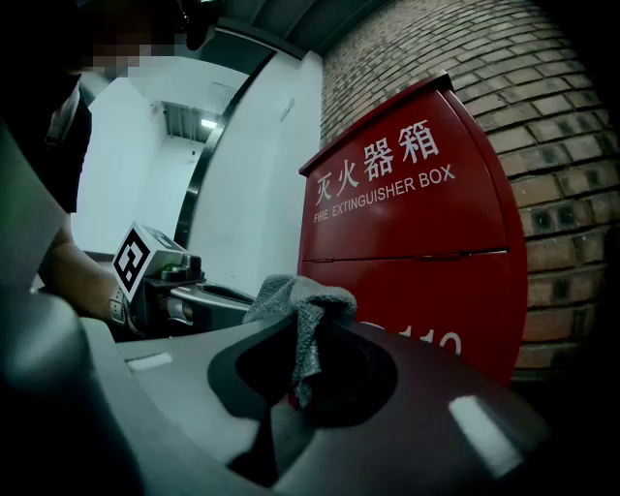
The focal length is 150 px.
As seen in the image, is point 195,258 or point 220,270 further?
point 220,270

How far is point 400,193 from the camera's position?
156 mm

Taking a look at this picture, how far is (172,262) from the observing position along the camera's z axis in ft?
0.457

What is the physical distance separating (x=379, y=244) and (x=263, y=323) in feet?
0.506

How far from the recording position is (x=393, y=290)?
14.8 centimetres

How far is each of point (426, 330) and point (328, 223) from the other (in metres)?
0.208

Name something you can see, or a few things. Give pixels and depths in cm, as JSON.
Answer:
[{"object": "cloth", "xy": [302, 329], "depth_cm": 9.4}]

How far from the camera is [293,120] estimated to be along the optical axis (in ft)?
2.331

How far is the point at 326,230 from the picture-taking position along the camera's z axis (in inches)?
10.17

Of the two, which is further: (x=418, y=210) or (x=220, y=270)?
(x=220, y=270)

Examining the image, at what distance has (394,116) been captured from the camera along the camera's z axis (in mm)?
164

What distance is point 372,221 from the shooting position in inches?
7.29

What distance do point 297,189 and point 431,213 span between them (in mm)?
563

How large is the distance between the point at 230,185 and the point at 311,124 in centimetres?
59.3

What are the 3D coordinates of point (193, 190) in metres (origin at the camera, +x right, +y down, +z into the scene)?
(-0.473, -0.216, 0.497)

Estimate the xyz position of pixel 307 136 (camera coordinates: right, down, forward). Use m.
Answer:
(-0.003, -0.587, 0.708)

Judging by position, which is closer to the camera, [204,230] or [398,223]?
[398,223]

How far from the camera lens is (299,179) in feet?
2.086
